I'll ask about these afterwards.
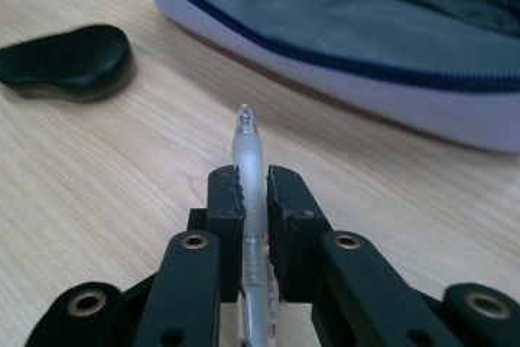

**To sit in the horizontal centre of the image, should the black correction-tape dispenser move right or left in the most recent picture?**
Right.

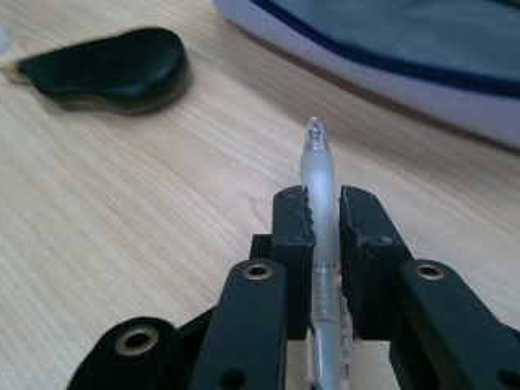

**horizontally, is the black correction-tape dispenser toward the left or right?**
Left.

